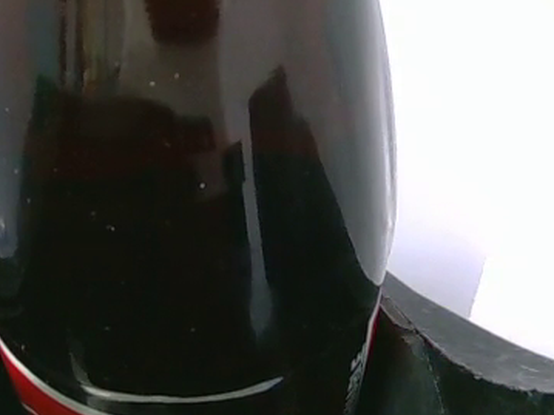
Measured from the camera, the farther of the point at (x=383, y=330) and the point at (x=162, y=250) is the point at (x=383, y=330).
The depth of the point at (x=93, y=378) is 8.2 cm.
Subtracting the depth of the point at (x=372, y=33) from that of the point at (x=514, y=205) gives 43.9 cm.
Seen from the camera, the point at (x=486, y=344) lies at a depth of 8.7 cm.
